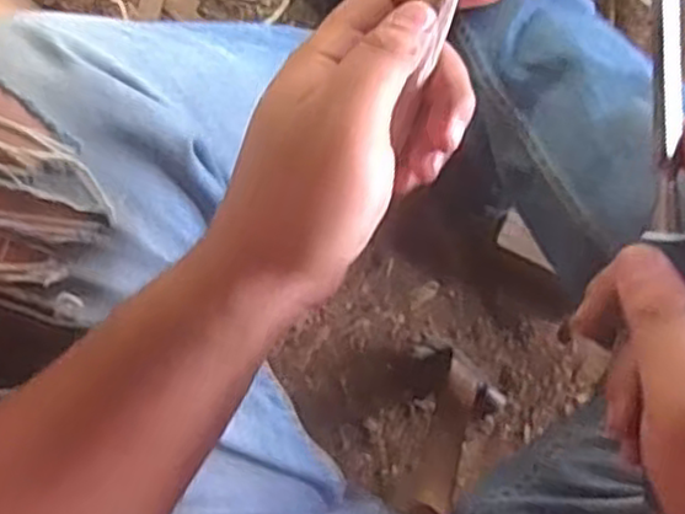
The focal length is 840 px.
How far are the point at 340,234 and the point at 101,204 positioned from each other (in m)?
0.145

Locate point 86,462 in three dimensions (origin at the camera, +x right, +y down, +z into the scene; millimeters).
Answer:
(-98, 77, 323)

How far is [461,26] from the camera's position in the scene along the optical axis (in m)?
0.631

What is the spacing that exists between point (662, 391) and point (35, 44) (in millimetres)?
313

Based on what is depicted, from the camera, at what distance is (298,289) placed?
32.7cm

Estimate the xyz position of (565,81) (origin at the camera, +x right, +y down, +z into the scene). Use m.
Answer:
(0.156, -0.125, 0.597)

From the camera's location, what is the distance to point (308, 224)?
30.2 centimetres

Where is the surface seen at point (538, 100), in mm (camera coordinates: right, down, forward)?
(137, -112, 597)

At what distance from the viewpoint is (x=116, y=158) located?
0.412 metres

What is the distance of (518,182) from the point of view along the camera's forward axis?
0.595m

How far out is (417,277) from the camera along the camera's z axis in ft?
2.612

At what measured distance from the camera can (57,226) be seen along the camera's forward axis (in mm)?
387

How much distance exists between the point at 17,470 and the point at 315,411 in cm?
45.3

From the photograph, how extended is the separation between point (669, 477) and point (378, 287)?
1.609ft

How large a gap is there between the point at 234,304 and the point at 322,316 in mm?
457

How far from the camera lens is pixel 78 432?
324 mm

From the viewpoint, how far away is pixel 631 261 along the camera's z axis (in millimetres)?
336

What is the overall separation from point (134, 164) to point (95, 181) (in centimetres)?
2.9
